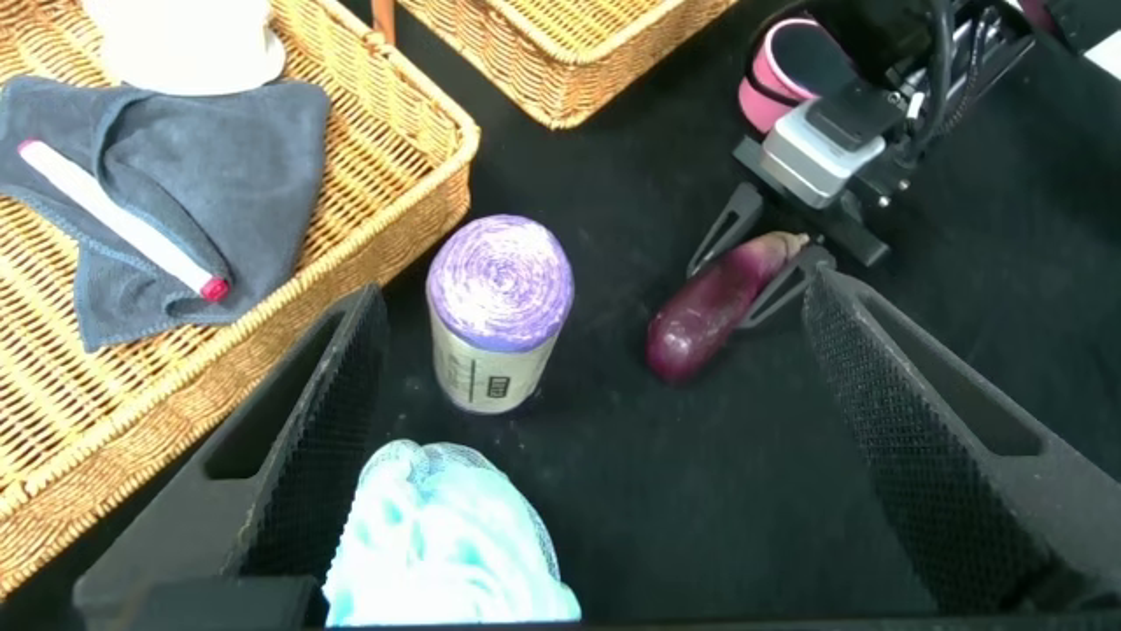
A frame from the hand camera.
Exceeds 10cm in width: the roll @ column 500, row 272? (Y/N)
N.
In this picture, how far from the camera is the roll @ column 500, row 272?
242mm.
